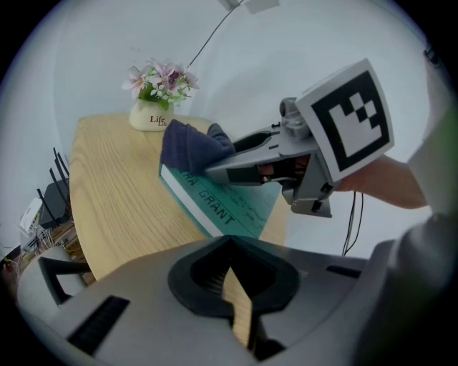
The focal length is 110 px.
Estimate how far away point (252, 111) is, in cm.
47.6
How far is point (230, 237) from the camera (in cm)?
8.1
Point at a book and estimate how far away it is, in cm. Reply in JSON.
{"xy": [222, 204], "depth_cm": 13.5}
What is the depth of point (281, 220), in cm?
23.2
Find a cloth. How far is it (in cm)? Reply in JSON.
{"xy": [187, 146], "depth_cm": 12.5}
